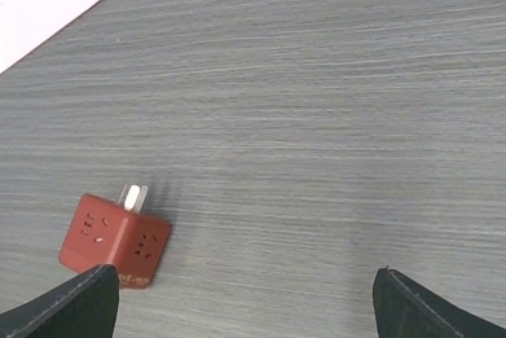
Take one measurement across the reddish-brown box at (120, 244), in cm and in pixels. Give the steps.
Physical size ≈ 7.3 cm
Edge pixels: (69, 227), (161, 259)
Size in the image = √((161 - 69)² + (259 - 227)²) = 97 px
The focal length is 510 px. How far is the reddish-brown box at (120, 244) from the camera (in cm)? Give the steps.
Depth = focal length · physical size / size in the image = 510 · 7.3 / 97 = 38.4 cm
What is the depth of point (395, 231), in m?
0.34
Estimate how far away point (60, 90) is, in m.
0.49
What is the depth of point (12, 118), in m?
0.51
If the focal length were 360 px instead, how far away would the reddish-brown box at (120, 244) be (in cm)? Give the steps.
Depth = focal length · physical size / size in the image = 360 · 7.3 / 97 = 27.1 cm
